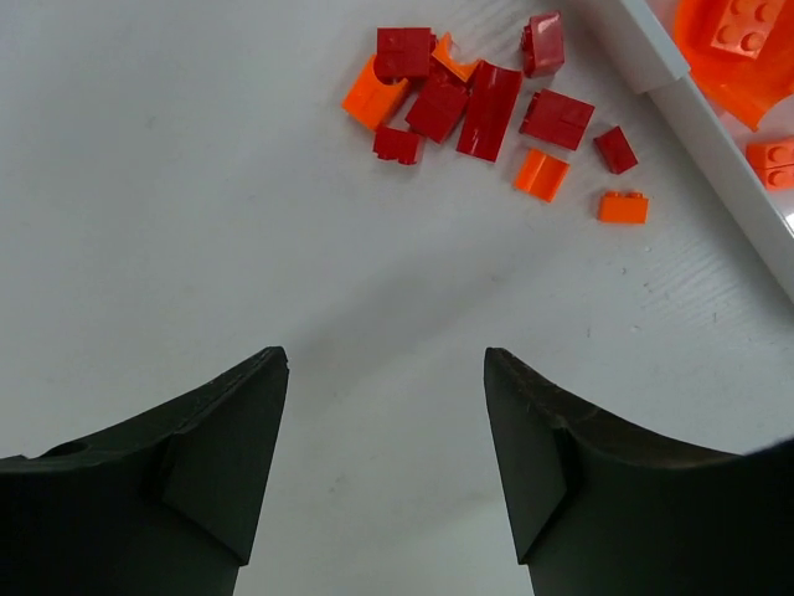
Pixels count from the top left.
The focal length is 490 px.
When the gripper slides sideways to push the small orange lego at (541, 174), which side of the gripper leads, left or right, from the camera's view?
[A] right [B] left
A
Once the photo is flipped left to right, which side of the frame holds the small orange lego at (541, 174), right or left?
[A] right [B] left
B
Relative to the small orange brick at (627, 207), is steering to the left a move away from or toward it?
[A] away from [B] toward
A
